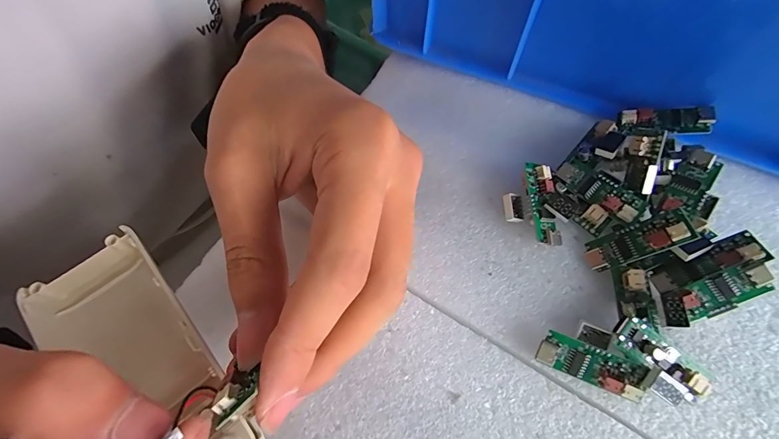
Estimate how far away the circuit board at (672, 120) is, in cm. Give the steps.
Edge pixels: (615, 122), (716, 119)
True size ≈ 4.9 cm
Apparent size = sqrt((716 - 615)^2 + (122 - 119)^2) = 101 px
Focal length ≈ 370 px
Distance = focal length * true size / apparent size = 370 * 4.9 / 101 = 18.0 cm
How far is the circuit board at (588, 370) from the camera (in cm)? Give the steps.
Edge pixels: (541, 342), (649, 386)
True size ≈ 4.5 cm
Apparent size = sqrt((649 - 541)^2 + (386 - 342)^2) = 117 px
Distance = focal length * true size / apparent size = 370 * 4.5 / 117 = 14.2 cm
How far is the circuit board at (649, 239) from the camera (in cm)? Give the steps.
Edge pixels: (585, 262), (693, 223)
True size ≈ 4.8 cm
Apparent size = sqrt((693 - 585)^2 + (262 - 223)^2) = 115 px
Distance = focal length * true size / apparent size = 370 * 4.8 / 115 = 15.4 cm
